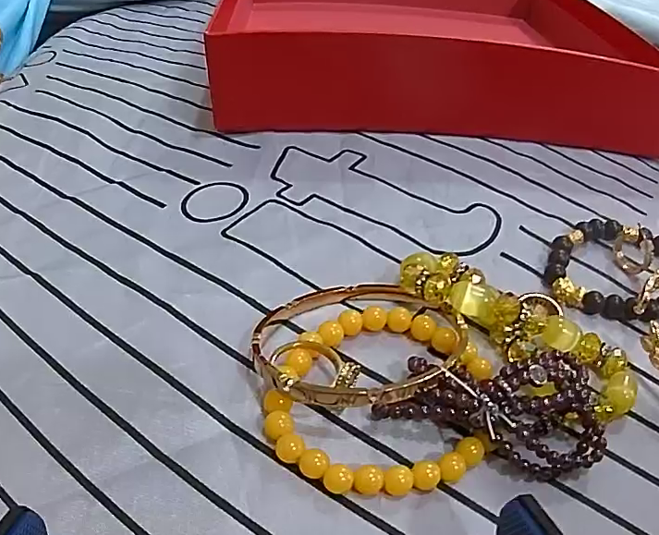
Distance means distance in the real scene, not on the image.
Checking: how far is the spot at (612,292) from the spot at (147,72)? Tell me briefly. Looks like 276 mm.
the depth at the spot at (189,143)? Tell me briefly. Looks like 251 mm.
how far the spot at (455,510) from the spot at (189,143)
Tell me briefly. Straight line: 194 mm.
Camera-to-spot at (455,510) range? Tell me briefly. I'd estimate 128 mm.
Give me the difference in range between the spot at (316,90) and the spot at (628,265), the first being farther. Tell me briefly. The spot at (316,90) sits 44 mm further back.
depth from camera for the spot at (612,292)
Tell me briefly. It's about 191 mm away.
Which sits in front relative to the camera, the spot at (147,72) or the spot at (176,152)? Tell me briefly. The spot at (176,152) is nearer the lens.
